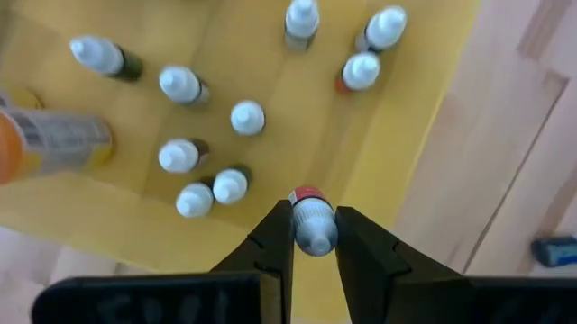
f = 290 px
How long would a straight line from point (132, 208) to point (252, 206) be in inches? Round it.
approximately 3 inches

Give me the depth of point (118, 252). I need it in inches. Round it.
approximately 8 inches

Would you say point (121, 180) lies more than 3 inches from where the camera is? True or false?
true

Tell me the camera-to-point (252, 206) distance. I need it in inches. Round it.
approximately 8 inches

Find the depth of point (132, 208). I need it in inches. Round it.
approximately 8 inches

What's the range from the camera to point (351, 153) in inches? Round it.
approximately 8 inches

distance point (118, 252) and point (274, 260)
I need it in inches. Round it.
approximately 7 inches

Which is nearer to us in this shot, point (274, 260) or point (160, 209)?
point (274, 260)

